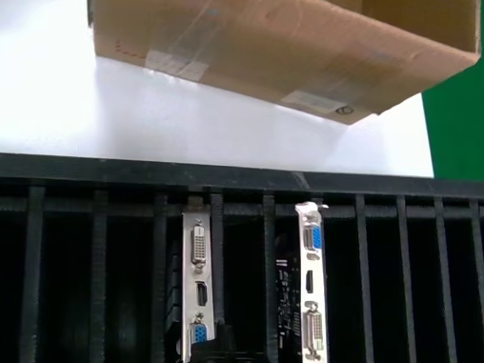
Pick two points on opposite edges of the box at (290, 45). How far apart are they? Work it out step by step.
True size ≈ 33.3 cm
Edge pixels: (95, 45), (478, 45)
Apparent size = 478 - 95 = 383 px
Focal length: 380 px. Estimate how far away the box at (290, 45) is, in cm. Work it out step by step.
Depth = focal length × true size / apparent size = 380 × 33.3 / 383 = 33.0 cm
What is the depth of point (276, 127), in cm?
42.7
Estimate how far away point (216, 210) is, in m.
0.26
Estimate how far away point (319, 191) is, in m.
0.26
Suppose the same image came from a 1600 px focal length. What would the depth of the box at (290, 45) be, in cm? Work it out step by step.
Depth = focal length × true size / apparent size = 1600 × 33.3 / 383 = 139.1 cm
